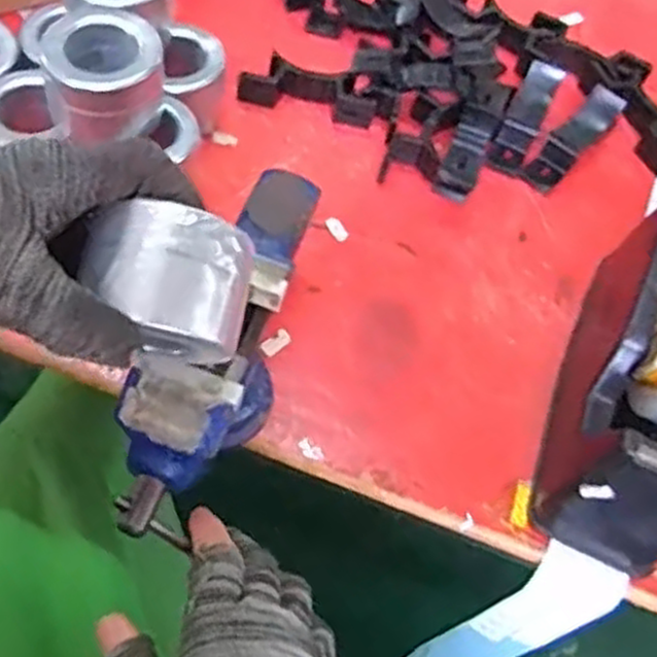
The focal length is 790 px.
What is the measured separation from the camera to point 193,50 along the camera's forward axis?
535 millimetres

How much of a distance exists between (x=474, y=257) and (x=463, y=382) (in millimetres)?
96

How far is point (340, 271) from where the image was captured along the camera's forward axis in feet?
1.72

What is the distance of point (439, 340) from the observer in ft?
1.65

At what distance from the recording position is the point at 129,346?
0.29 m

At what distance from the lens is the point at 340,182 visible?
56.0cm

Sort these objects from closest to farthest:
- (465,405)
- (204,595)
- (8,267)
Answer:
1. (8,267)
2. (204,595)
3. (465,405)

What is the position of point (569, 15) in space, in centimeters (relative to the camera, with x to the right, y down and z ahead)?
(20.4, -26.6, 68.5)

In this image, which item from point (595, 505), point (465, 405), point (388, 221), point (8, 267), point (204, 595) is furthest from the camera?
point (388, 221)

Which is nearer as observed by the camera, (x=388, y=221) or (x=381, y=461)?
(x=381, y=461)

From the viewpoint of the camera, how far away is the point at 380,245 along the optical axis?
536 mm

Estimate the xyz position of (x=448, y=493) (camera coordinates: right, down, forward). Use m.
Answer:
(0.066, 0.091, 0.451)

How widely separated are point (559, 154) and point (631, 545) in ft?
0.93

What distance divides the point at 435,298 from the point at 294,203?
0.12 meters

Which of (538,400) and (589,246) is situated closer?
(538,400)

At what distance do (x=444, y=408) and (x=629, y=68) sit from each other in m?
0.33

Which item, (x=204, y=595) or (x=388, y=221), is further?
(x=388, y=221)

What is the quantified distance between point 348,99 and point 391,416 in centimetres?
24.0

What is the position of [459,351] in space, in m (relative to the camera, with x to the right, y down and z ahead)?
(0.081, 0.014, 0.502)

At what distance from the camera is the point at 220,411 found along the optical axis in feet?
1.17

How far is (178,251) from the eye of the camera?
30.4 centimetres

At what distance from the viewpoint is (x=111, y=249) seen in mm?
304

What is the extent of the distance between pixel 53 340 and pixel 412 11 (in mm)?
456
